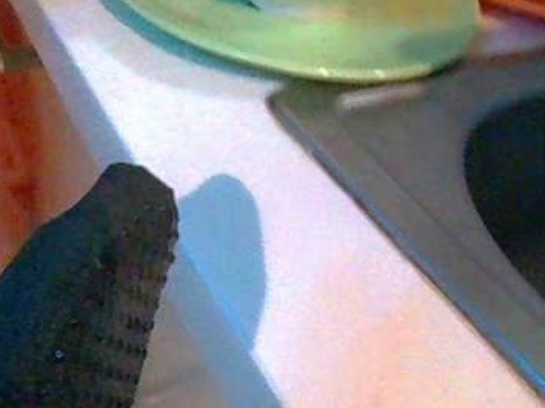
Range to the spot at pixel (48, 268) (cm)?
Its depth is about 7.1 cm.
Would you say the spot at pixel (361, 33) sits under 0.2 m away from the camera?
Nope.
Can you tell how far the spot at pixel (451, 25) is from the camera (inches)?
Roughly 13.0 in.
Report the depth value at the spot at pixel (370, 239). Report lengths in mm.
It's 209 mm away.
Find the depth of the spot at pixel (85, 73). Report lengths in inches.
It's roughly 10.4 in from the lens.
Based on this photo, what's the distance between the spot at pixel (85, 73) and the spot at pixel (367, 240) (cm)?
14.1 cm
